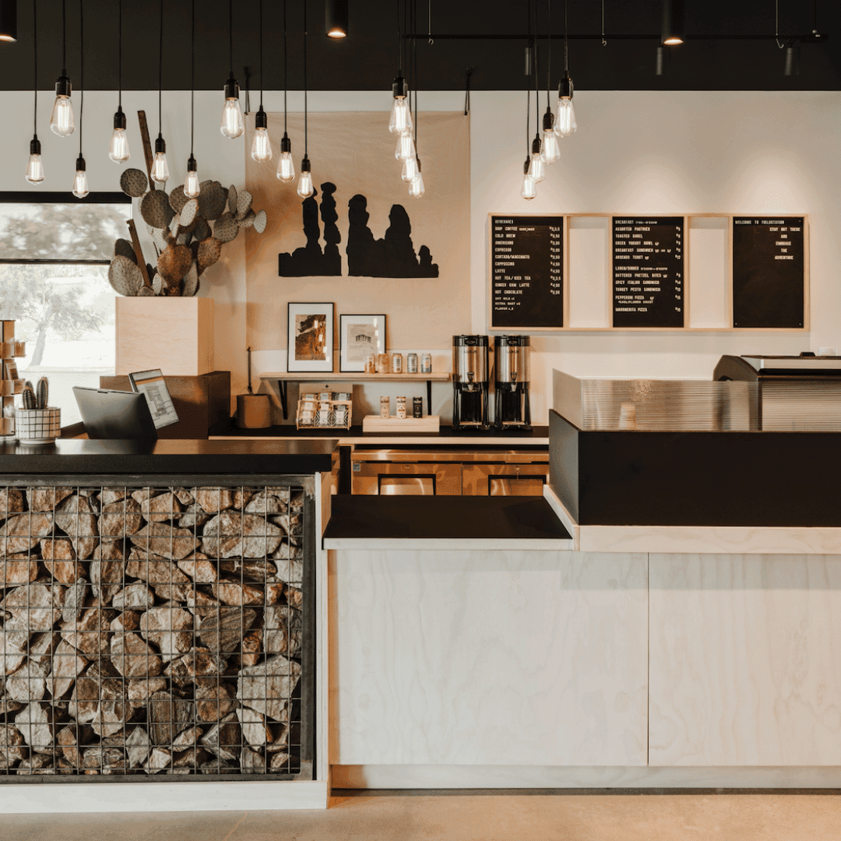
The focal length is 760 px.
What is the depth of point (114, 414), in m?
2.66
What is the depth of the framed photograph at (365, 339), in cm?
475.4
